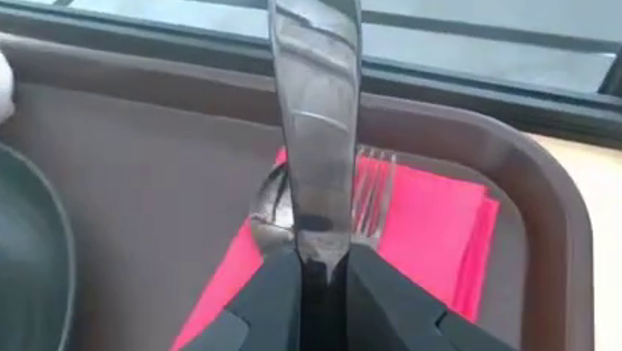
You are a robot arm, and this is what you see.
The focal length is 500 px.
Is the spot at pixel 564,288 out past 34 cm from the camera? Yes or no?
No.
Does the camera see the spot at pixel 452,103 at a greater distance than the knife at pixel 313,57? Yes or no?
Yes.
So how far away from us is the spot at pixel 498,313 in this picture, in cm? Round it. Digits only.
22
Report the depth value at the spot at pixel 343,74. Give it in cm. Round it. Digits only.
10
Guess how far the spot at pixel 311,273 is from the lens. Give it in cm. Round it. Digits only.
10
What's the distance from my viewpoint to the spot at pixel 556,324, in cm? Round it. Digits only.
22
